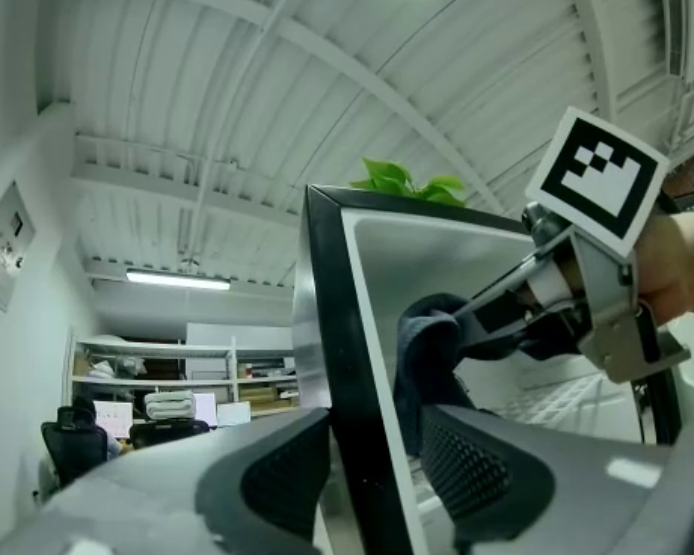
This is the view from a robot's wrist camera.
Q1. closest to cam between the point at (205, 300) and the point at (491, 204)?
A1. point at (491, 204)

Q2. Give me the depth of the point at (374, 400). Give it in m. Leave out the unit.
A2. 0.10

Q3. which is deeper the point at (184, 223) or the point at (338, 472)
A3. point at (184, 223)

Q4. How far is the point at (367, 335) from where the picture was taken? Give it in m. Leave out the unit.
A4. 0.11

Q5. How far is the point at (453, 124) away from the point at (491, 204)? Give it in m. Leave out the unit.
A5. 1.24

